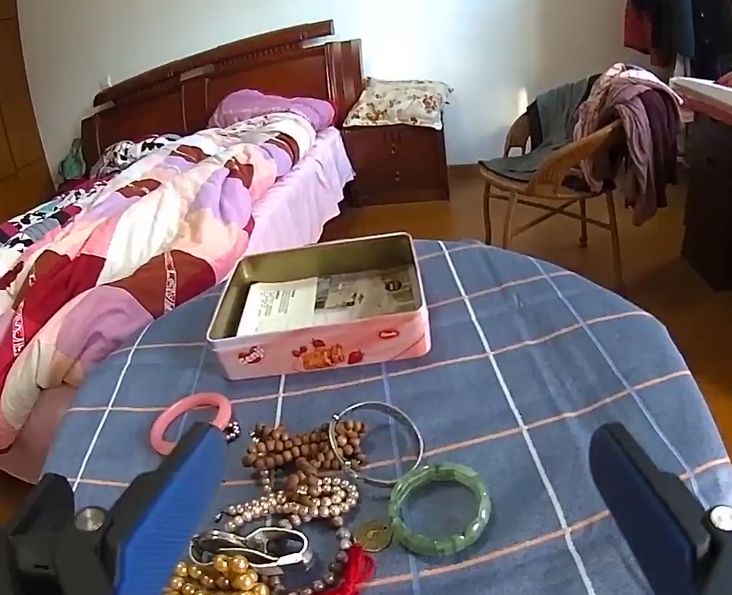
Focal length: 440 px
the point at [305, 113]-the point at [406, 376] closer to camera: The point at [406, 376]
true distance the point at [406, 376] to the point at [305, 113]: 1.92 m
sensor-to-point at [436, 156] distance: 2.18 m
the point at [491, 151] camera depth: 2.48 m
